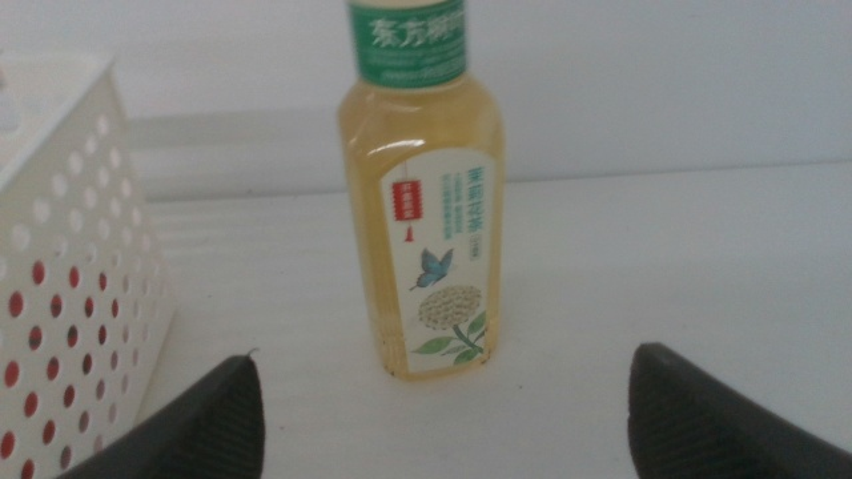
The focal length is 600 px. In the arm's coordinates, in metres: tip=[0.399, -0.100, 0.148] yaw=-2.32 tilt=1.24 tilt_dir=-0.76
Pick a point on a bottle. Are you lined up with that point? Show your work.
Bottle: pixel (425, 228)
Going straight down, the gripper lands: below the image
Offset right in the image ≈ -0.002 m
Offset up in the image ≈ 0.107 m
Image right, in the arm's axes = (cos(yaw), sin(yaw)) = (cos(-2.32), sin(-2.32)) = (-0.681, -0.732)
Image up, in the arm's axes = (-sin(yaw), cos(yaw)) = (0.732, -0.681)
Move = offset right × image right + offset up × image up = -0.002 × (-0.681, -0.732) + 0.107 × (0.732, -0.681) = (0.080, -0.071) m
Target = tip + move = (0.399, -0.100) + (0.080, -0.071) = (0.479, -0.171) m
Length of the move = √(0.080² + (-0.071)²) = 0.107 m
Lined up (within 0.02 m)? 0.107 ≥ 0.02, so no
